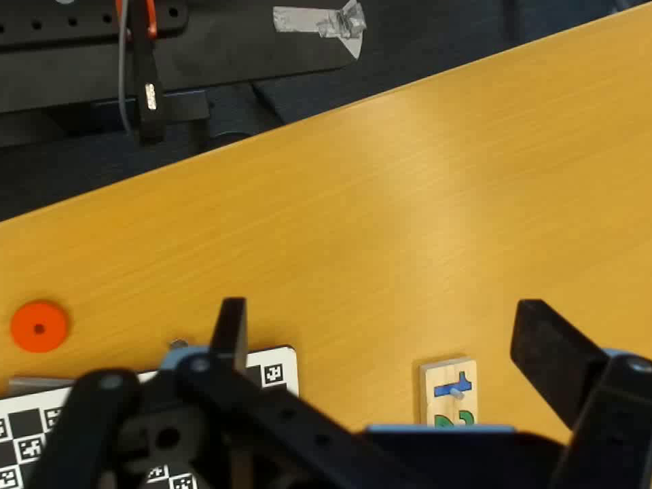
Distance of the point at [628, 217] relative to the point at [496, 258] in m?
Roughly 0.155 meters.
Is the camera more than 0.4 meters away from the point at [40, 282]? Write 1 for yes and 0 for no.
0
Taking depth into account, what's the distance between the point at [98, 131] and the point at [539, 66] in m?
Roughly 1.034 meters.
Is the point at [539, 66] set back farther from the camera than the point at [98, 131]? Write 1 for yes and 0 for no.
0
